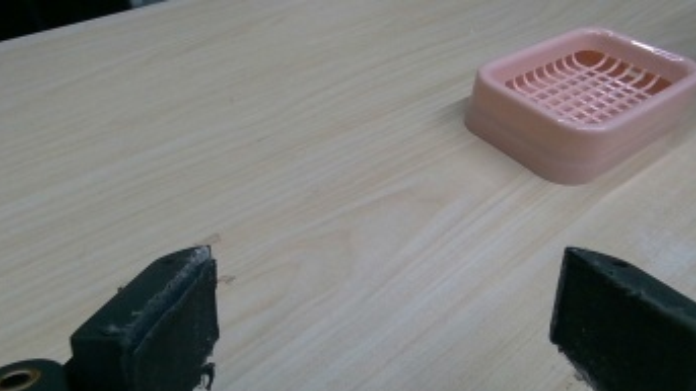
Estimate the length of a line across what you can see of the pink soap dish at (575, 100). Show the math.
Physical size ≈ 11.4 cm
Edges: (479, 70), (660, 134)
Apparent size = √((660 - 479)² + (134 - 70)²) = 192 px
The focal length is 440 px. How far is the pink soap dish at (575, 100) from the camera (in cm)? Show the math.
Depth = focal length · physical size / apparent size = 440 · 11.4 / 192 = 26.1 cm
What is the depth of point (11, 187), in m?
0.23
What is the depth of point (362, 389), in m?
0.16
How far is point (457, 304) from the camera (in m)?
0.19
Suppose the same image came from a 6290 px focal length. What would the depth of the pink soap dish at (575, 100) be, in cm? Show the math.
Depth = focal length · physical size / apparent size = 6290 · 11.4 / 192 = 373.5 cm
